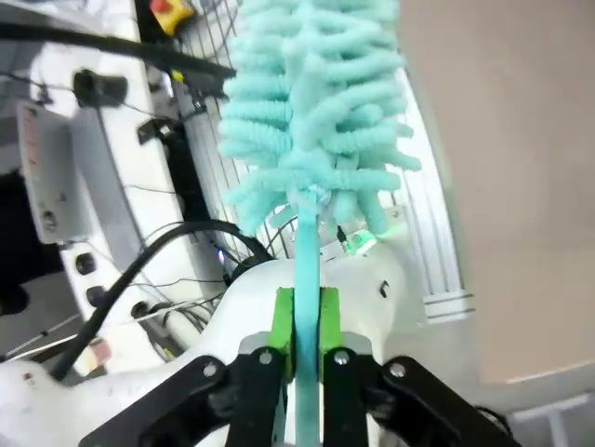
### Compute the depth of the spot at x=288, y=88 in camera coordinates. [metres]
About 0.108 metres

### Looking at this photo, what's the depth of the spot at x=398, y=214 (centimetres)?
About 57.5 centimetres

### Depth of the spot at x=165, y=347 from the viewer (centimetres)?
About 71.0 centimetres

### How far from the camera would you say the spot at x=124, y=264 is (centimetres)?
About 74.6 centimetres

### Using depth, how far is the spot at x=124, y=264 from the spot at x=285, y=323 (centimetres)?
About 75.6 centimetres

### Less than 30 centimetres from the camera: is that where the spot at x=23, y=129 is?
No

